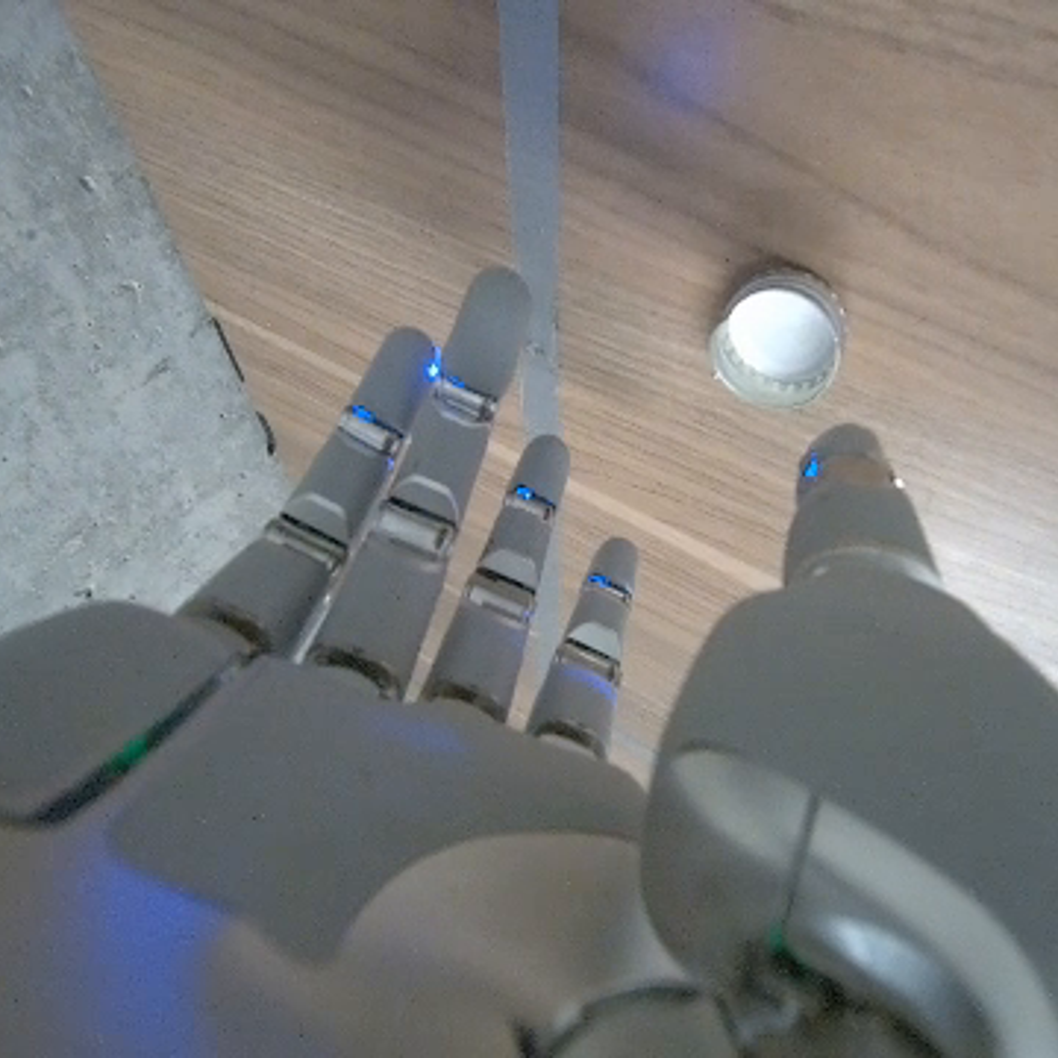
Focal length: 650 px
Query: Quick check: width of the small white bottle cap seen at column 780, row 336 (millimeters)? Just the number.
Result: 36
